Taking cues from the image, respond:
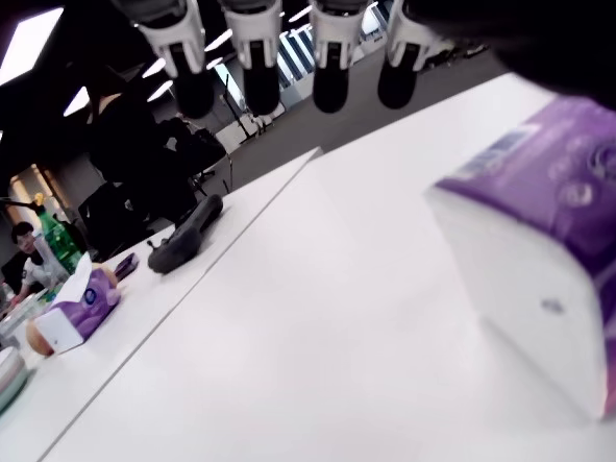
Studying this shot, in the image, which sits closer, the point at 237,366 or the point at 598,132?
the point at 598,132

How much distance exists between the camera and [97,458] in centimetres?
24.7

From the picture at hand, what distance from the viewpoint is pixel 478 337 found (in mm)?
176

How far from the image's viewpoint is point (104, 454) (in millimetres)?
248

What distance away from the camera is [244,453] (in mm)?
191

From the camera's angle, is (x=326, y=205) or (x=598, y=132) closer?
(x=598, y=132)

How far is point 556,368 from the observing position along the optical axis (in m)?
0.124

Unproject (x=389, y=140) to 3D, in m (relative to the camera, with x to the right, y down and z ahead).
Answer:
(0.106, -0.118, 0.555)

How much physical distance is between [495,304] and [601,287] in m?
0.079

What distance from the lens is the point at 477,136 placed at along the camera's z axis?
0.385 m

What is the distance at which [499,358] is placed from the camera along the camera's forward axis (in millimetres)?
158

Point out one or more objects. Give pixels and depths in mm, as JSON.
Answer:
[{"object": "pack", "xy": [546, 259], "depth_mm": 97}]

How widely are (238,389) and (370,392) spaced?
95 mm

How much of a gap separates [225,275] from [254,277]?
6.6cm

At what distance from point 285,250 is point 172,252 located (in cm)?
23.9

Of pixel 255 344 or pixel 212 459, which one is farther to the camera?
pixel 255 344

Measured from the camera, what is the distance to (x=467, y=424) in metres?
0.139

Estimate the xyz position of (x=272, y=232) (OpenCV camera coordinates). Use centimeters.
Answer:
(-4.0, 0.1, 49.3)
